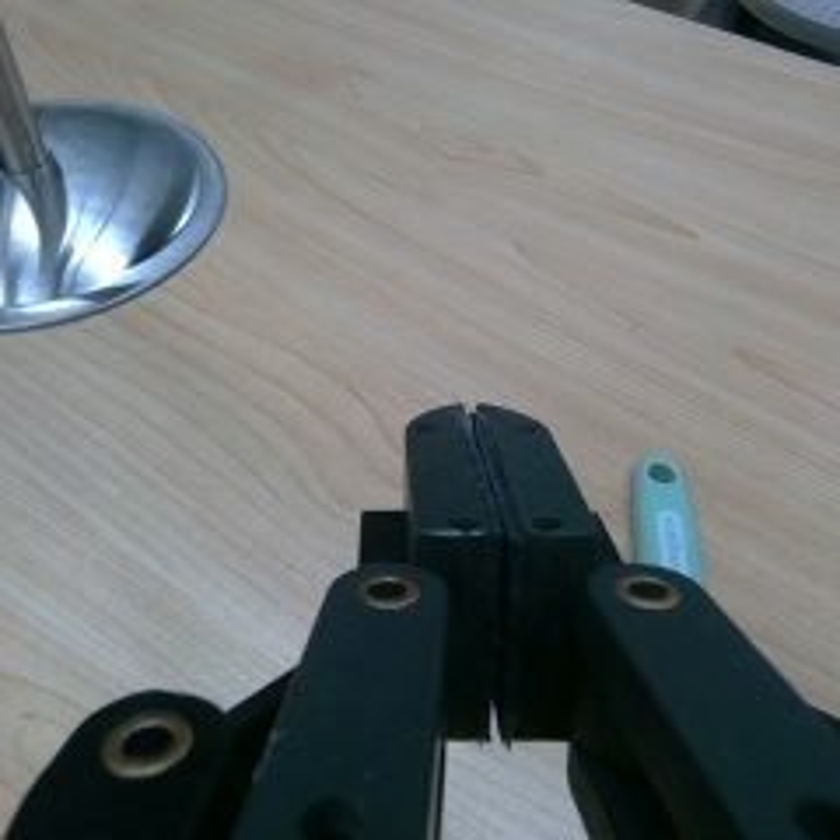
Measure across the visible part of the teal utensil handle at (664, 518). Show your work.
Physical size ≈ 1.6 cm
Edge pixels: (635, 518), (694, 518)
Size in pixels = 694 − 635 = 59 px
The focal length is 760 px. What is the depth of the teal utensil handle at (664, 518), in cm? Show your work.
Depth = focal length × physical size / size in pixels = 760 × 1.6 / 59 = 20.6 cm
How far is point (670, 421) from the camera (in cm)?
24.6
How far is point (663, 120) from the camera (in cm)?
36.0
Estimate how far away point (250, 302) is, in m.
0.272
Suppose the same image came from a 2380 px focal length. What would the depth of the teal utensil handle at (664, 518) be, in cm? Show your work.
Depth = focal length × physical size / size in pixels = 2380 × 1.6 / 59 = 64.5 cm
